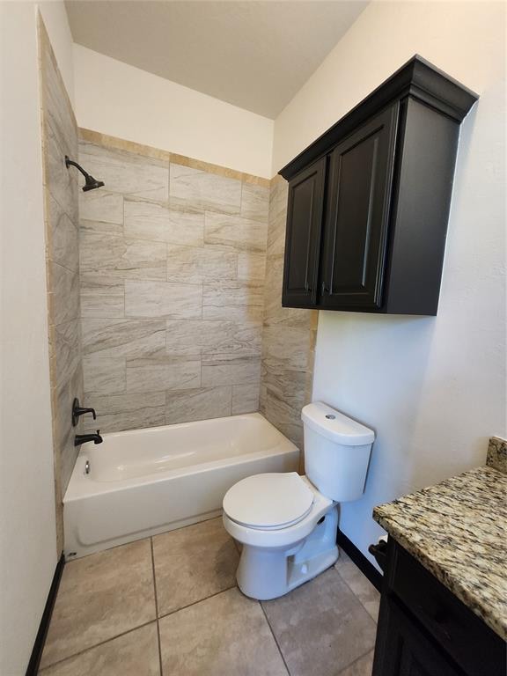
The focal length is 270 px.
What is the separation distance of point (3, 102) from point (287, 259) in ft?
3.95

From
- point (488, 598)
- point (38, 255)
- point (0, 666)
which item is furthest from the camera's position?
point (38, 255)

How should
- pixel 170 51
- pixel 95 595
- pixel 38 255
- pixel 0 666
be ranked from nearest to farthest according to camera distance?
pixel 0 666
pixel 38 255
pixel 95 595
pixel 170 51

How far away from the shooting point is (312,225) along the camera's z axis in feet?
4.36

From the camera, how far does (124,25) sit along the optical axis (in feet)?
4.91

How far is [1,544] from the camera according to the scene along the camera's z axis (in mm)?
741

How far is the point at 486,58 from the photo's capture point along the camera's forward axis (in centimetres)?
90

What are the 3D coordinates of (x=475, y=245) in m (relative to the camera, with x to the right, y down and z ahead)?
(0.76, -0.32, 0.94)

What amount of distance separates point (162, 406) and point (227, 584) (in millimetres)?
1210

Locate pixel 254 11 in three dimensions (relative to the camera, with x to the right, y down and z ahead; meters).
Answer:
(0.01, -1.65, 1.39)

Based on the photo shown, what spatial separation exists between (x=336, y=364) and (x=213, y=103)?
2.07 metres

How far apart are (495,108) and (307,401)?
5.07ft

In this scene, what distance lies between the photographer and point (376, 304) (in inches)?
39.1

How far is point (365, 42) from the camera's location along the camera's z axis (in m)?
1.36

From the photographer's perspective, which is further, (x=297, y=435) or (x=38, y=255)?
(x=297, y=435)

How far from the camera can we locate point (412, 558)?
0.58 m

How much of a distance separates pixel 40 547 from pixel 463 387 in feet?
5.53

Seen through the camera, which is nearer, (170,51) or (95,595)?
(95,595)

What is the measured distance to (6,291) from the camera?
792 millimetres

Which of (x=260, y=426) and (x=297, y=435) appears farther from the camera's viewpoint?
(x=260, y=426)

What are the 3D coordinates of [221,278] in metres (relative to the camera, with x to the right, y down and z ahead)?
(-0.26, -0.47, 2.19)

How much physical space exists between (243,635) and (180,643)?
25 cm

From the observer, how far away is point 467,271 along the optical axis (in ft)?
3.16
